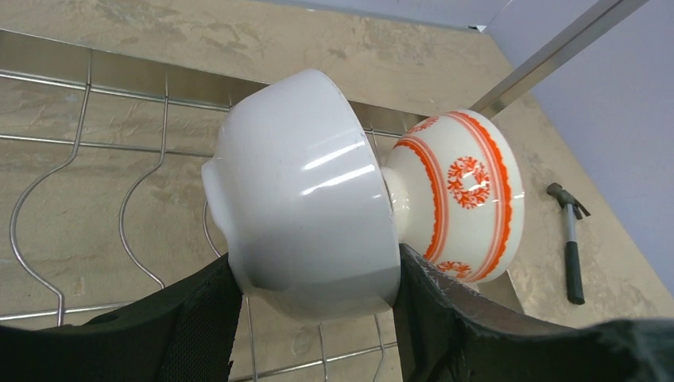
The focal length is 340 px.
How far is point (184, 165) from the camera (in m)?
0.242
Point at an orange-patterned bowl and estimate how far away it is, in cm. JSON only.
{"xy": [450, 171], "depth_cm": 17.9}
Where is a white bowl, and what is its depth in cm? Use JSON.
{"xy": [300, 204], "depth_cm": 10.1}
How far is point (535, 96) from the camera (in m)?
0.622
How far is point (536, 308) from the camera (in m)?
0.351
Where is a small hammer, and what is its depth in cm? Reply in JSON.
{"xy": [574, 210], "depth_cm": 47.1}
